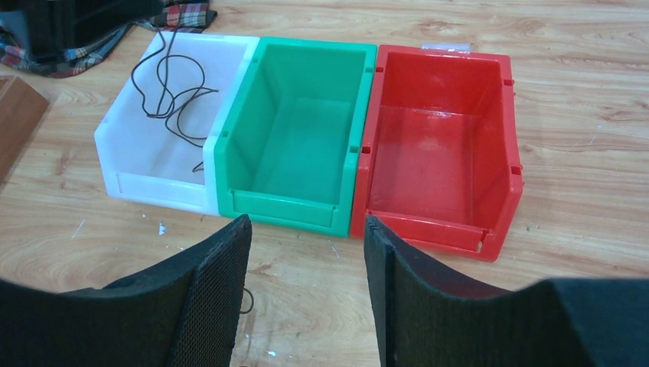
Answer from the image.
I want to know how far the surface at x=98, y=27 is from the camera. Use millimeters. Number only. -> 217
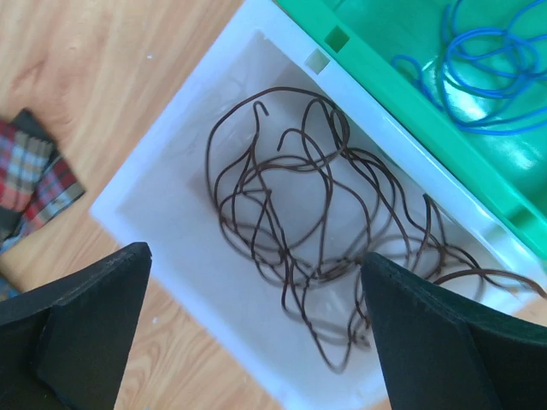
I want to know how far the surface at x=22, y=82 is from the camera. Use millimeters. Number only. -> 248
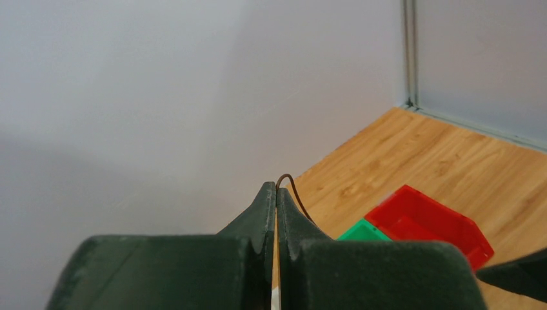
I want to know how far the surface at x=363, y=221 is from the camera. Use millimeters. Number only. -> 539
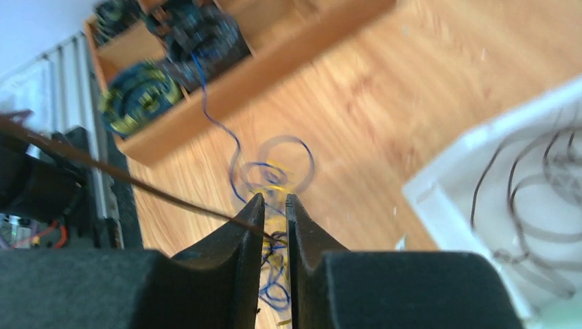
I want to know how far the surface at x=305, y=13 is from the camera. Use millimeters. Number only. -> 352
